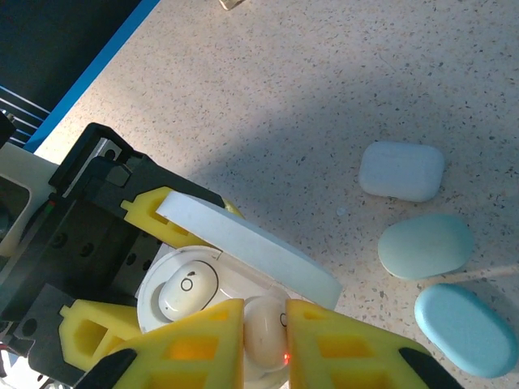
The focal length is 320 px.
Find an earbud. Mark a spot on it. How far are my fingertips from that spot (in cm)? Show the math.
Where the fingertips would meet: pixel (265, 315), depth ≈ 9.3 cm
Earbud: pixel (190, 289), depth ≈ 10.2 cm
Forward = object depth - fingertip depth = 10.2 - 9.3 = 0.9 cm
Right of the fingertips ≈ -2.4 cm
Down from the fingertips ≈ -0.5 cm
Total distance = √(forward² + right² + down²) = √(0.9² + (-2.4)² + (-0.5)²) = 2.6 cm
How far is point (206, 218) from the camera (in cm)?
8.1
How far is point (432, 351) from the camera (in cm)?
21.2
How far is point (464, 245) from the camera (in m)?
0.202
